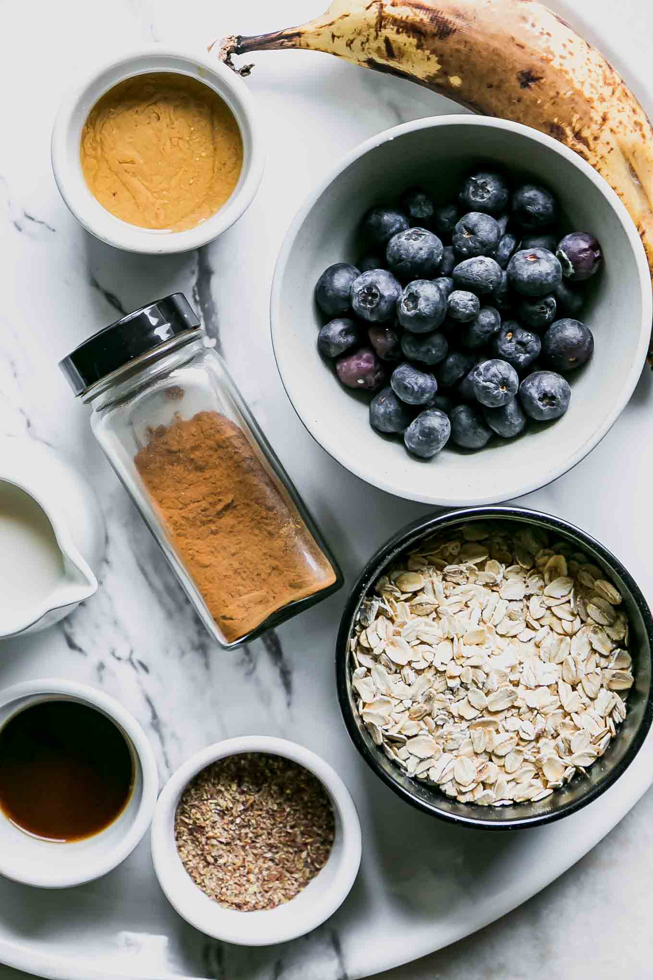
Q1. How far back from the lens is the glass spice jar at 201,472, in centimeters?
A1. It's roughly 39.8 cm from the lens.

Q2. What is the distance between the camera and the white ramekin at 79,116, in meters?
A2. Roughly 0.394 m.

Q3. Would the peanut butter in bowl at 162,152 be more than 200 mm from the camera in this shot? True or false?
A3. True

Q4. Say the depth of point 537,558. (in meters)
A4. Roughly 0.403 m.

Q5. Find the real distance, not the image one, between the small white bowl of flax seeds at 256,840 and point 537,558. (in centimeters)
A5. My estimate is 13.4 cm.

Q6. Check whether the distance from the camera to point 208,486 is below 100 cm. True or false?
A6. True

